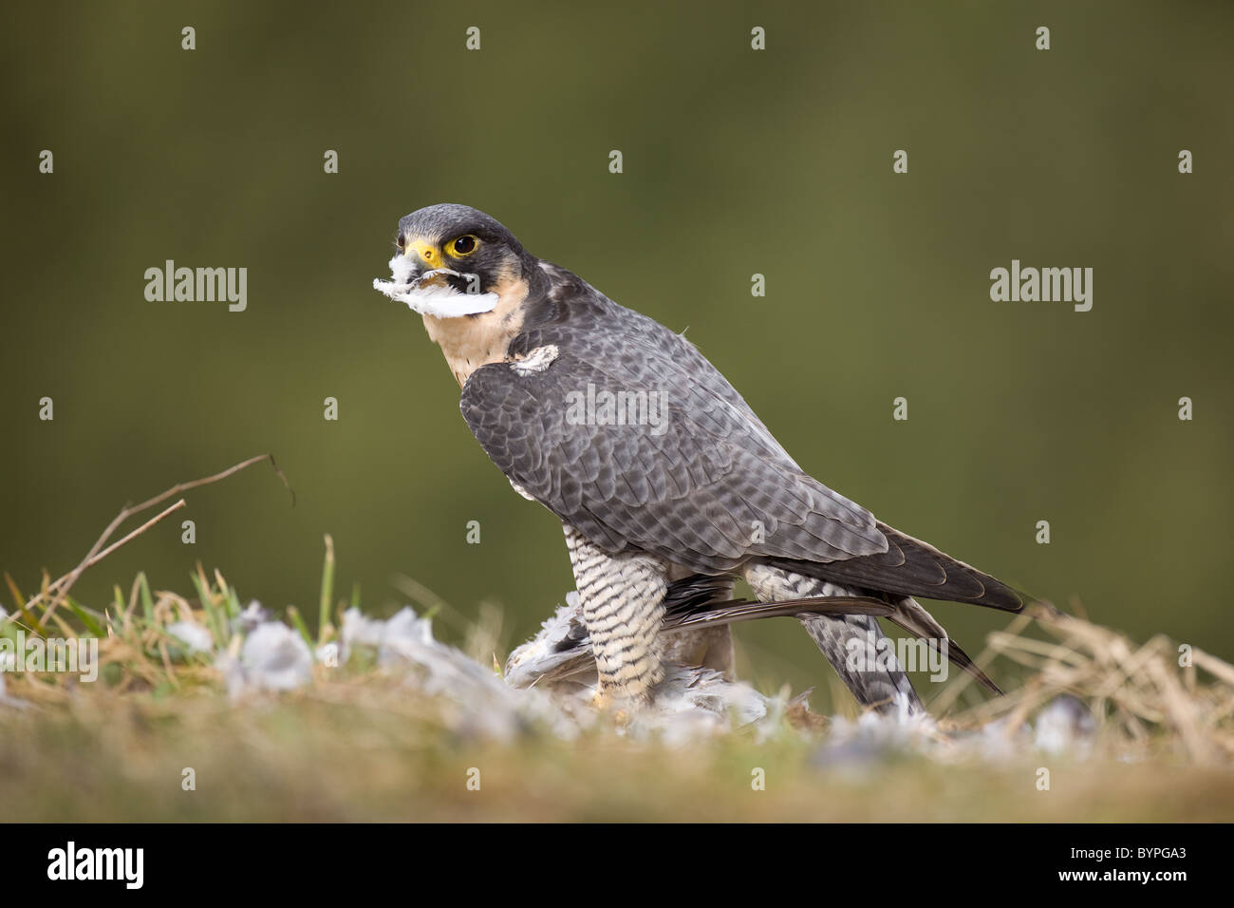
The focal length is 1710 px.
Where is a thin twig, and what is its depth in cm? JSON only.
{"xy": [124, 516], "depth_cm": 78.7}
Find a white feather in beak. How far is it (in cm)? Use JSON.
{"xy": [432, 292], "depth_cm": 96.1}
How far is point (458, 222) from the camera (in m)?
0.959
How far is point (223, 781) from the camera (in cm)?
61.8
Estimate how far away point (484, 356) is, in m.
1.004
